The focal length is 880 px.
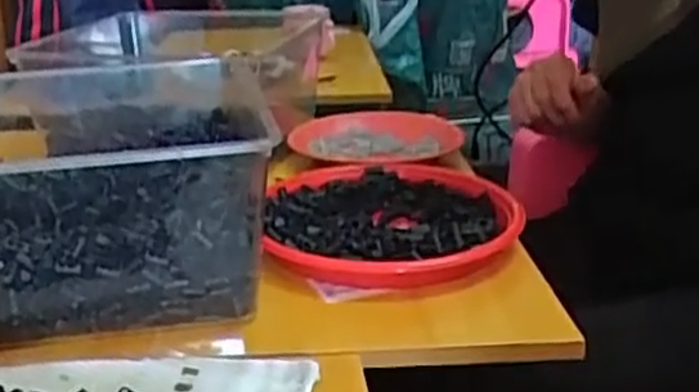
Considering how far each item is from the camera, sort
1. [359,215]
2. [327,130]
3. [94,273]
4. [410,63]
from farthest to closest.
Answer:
[410,63] → [327,130] → [359,215] → [94,273]

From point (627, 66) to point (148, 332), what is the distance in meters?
0.561

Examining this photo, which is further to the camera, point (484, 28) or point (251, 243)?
point (484, 28)

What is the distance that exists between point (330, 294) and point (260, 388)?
0.477ft

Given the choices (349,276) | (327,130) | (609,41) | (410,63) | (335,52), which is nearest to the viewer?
(349,276)

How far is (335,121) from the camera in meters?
1.030

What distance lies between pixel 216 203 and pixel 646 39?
0.493 m

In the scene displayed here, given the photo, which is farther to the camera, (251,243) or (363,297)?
(363,297)

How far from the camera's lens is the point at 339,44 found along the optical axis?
62.50 inches

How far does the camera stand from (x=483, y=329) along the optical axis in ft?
2.330

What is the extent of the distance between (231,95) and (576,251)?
0.366m

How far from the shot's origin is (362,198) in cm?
83.9

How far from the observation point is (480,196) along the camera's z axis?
0.818 m

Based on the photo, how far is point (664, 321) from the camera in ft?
2.663

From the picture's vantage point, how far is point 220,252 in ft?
2.044

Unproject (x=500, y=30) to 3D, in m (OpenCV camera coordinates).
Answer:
(0.339, -0.376, 2.008)

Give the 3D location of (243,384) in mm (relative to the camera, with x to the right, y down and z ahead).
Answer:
(-68, 122, 566)

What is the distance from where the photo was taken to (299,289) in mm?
714

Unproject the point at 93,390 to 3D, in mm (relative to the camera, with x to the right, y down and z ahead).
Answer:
(-161, 122, 545)

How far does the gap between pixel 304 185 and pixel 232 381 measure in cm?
32.2

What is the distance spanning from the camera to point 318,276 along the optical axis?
0.704m

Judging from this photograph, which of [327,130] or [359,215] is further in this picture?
[327,130]
